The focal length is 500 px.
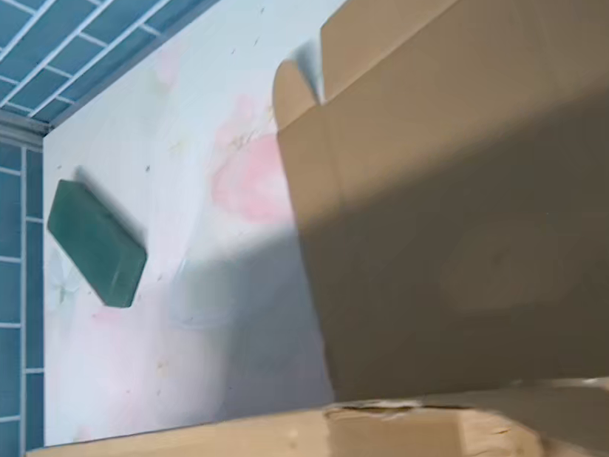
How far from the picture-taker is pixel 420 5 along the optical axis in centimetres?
36.5

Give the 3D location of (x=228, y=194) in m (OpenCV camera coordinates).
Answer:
(-0.070, -0.026, 0.490)

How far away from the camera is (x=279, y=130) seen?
1.473 feet

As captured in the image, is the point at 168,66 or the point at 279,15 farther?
the point at 168,66

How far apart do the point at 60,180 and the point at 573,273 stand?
620 millimetres

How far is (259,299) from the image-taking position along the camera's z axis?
0.441 m

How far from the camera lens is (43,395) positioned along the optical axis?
75.6 cm

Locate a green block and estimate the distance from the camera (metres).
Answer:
(95, 253), 0.590 metres

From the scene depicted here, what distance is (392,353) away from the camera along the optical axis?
34.3 centimetres

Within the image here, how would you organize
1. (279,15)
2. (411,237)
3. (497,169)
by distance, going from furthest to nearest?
(279,15) > (411,237) > (497,169)

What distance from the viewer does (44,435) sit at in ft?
2.428

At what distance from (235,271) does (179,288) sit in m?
0.088

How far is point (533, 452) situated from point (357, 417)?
161 millimetres

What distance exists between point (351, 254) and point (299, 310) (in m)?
0.066

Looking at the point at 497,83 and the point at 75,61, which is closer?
the point at 497,83

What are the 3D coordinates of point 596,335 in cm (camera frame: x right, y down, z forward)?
(16.1, 5.5, 26.0)

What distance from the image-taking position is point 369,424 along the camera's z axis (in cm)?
17.0

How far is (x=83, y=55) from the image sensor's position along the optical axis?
683 mm
